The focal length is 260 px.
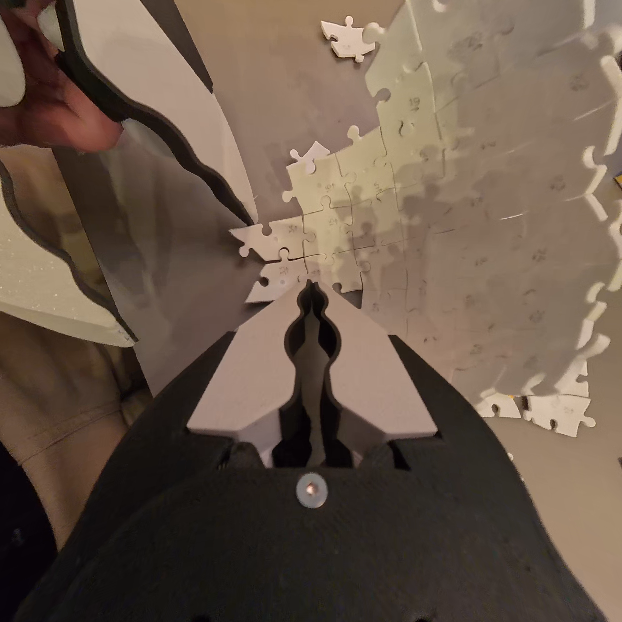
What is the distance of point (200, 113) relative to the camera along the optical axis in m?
0.10

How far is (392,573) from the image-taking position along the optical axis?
0.04 metres

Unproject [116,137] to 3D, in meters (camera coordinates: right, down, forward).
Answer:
(-0.094, -0.083, 0.126)

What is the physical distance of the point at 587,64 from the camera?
67 millimetres

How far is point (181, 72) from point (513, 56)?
0.11 metres

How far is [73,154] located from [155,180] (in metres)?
0.05

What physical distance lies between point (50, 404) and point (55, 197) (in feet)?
0.38

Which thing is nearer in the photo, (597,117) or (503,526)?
(503,526)

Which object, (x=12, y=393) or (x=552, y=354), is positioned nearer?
(x=552, y=354)

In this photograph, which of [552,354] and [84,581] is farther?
[552,354]

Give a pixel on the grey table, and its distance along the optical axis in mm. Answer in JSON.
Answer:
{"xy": [286, 84], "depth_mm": 170}

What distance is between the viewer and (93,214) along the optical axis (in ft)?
0.48

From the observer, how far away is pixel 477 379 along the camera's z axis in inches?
3.86

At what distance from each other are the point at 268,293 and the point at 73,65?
0.11 metres

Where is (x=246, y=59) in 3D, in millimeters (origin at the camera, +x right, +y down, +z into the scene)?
(-42, -163, 169)

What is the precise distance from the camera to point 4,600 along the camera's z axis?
0.10 meters

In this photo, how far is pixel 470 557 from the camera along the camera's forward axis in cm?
4.2

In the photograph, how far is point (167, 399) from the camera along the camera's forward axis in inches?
2.80
